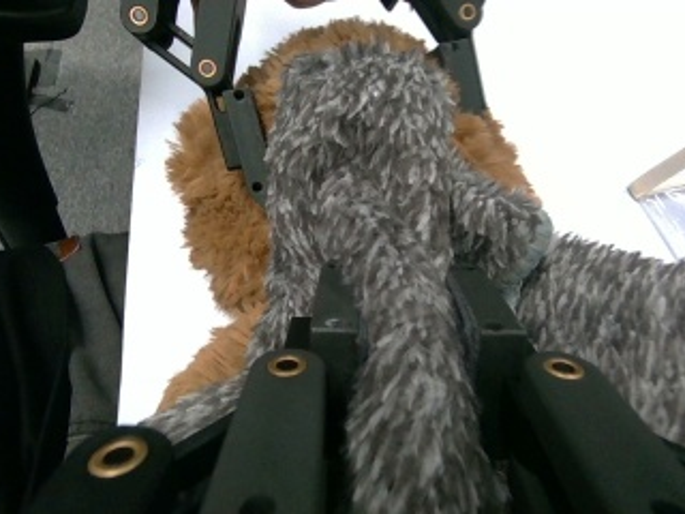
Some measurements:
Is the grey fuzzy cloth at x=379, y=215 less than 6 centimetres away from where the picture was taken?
no

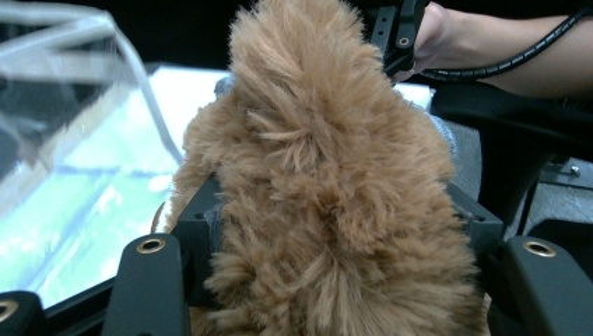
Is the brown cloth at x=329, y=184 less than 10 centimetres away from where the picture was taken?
yes

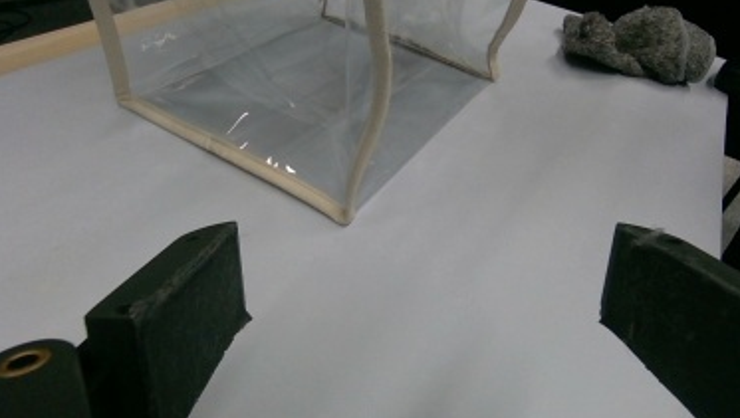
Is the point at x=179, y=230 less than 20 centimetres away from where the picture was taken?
no

